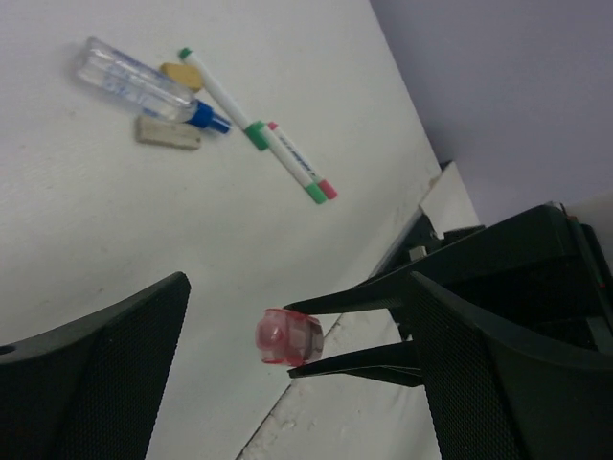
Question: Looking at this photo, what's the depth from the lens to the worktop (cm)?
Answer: 28.8 cm

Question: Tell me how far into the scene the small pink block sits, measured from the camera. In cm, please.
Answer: 16.5 cm

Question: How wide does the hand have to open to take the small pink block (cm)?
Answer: 2.5 cm

